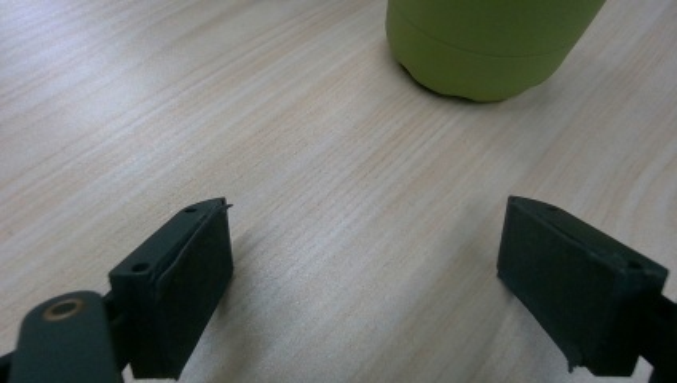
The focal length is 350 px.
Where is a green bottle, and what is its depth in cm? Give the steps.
Pixel: (481, 48)
Opposite edges: (393, 51), (567, 51)
Size in the image = 567 - 393 = 174 px
True size: about 5.9 cm
Distance from the camera = focal length * true size / size in the image = 350 * 5.9 / 174 = 11.9 cm
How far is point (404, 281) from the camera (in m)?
0.102
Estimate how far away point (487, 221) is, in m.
0.111
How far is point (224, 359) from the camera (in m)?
0.091
